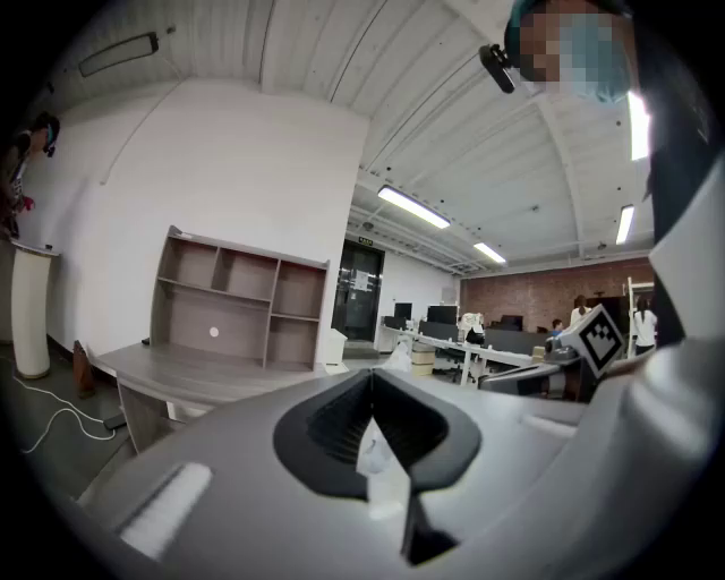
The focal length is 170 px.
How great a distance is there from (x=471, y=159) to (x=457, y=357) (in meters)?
2.982

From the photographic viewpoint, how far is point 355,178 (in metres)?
1.143

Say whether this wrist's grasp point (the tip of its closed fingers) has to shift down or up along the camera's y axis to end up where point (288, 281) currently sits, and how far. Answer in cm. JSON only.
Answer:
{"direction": "up", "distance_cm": 8.2}

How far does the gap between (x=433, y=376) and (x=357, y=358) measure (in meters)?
1.589

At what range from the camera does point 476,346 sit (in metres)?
1.838

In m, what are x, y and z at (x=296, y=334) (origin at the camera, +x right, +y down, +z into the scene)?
(-0.382, 0.274, 0.908)

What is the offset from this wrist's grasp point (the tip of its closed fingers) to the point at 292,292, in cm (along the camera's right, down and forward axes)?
(-40.7, -1.8, 80.7)

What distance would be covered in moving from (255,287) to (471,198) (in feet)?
9.129

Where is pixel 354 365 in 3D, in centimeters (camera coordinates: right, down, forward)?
(-18.7, 153.4, 312.4)

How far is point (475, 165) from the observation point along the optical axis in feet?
4.943

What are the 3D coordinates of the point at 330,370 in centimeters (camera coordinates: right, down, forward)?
(-26.8, 67.9, 126.9)

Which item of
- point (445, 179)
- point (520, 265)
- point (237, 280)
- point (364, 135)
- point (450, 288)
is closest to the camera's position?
point (237, 280)

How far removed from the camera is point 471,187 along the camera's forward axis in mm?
1855

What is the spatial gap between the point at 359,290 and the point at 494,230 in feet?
10.174

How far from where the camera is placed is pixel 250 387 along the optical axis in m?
0.508

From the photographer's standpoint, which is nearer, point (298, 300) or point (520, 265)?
point (298, 300)

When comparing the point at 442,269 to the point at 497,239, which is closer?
the point at 497,239

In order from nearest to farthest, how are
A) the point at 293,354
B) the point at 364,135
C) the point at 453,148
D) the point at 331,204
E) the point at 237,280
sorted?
the point at 237,280 → the point at 293,354 → the point at 331,204 → the point at 364,135 → the point at 453,148

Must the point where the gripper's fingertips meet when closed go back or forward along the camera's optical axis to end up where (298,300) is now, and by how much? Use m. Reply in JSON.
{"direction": "forward", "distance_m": 0.818}

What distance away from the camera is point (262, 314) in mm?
837

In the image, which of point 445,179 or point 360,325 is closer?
point 445,179

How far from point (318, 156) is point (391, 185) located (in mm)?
1476

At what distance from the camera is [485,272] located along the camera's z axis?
13.746 ft

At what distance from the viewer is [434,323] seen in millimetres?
2521

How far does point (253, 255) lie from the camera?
30.12 inches

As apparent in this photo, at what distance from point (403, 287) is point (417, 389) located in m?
4.329

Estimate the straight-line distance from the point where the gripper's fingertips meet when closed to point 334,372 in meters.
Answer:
1.333
